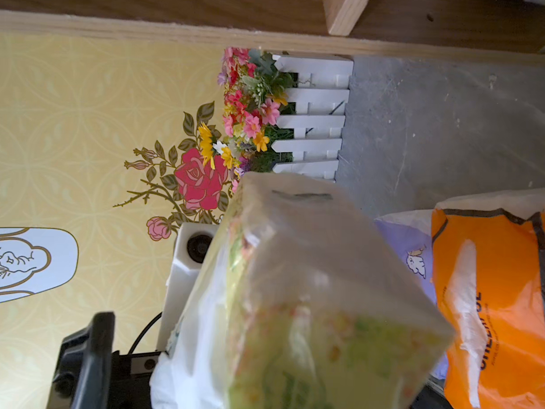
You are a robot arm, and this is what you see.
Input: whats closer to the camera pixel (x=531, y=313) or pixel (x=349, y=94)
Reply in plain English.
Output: Of pixel (x=531, y=313) and pixel (x=349, y=94), the lower depth value goes to pixel (x=531, y=313).
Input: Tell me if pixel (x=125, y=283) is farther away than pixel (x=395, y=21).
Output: Yes.
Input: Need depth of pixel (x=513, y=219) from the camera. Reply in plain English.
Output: Looking through the camera, pixel (x=513, y=219) is about 166 mm away.
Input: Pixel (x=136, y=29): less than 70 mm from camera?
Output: No.
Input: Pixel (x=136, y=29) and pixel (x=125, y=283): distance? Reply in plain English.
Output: Pixel (x=125, y=283) lies at a distance from pixel (x=136, y=29) of about 563 mm.
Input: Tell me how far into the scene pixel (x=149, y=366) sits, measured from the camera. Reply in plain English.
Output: Pixel (x=149, y=366) is at a depth of 175 mm.
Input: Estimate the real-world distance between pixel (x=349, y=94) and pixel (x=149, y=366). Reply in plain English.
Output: The 3D distance between pixel (x=349, y=94) and pixel (x=149, y=366) comes to 423 mm.
